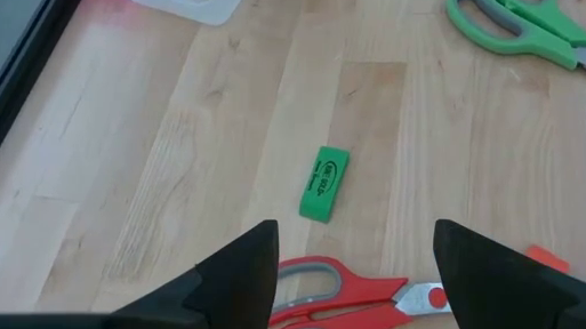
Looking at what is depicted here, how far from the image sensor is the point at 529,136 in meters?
0.216

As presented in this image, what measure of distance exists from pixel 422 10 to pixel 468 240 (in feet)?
0.796

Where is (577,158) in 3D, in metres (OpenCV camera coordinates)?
(0.167, -0.004, 0.202)

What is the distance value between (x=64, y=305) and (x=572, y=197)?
333 millimetres

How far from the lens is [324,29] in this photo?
11.76 inches

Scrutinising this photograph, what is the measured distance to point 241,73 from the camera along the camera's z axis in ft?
0.999

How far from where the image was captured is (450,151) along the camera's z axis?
0.744 ft

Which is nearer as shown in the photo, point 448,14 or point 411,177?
point 411,177

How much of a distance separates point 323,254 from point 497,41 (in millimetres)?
183

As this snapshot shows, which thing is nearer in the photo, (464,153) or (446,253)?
(446,253)

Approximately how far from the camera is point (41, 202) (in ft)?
1.016

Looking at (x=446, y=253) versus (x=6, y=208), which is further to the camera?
(x=6, y=208)

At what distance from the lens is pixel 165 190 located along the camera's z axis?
0.280 meters

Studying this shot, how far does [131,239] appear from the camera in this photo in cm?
27.1

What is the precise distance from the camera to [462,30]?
0.256m

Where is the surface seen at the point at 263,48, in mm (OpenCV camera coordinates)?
(-24, -95, 309)

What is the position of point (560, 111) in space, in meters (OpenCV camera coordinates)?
(0.167, -0.033, 0.216)

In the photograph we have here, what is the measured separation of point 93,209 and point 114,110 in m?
0.089

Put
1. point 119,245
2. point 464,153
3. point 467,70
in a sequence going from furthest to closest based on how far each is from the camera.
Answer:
point 119,245 > point 467,70 > point 464,153

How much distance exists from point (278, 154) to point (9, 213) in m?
0.228

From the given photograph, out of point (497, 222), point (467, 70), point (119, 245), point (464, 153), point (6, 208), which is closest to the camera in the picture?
point (497, 222)

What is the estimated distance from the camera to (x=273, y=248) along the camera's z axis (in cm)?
9.7

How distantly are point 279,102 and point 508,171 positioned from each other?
0.165 meters
